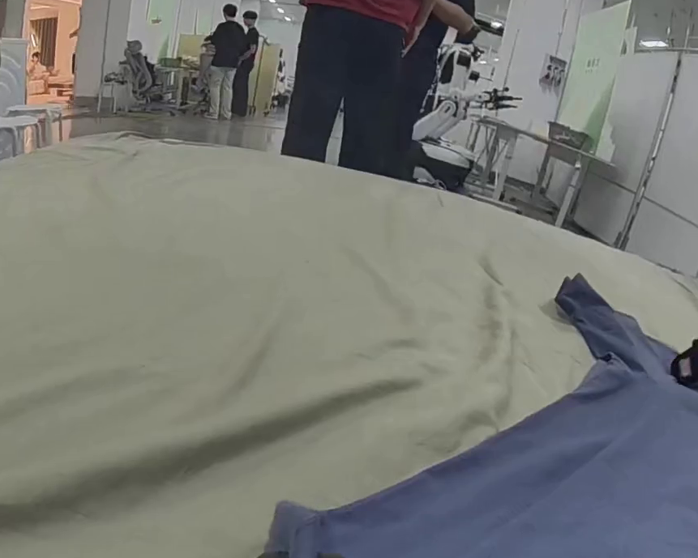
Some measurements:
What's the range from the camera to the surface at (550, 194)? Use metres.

About 5.139 meters.

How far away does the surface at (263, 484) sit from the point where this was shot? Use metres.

Approximately 0.183 meters.

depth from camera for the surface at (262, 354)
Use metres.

0.277 meters or so.

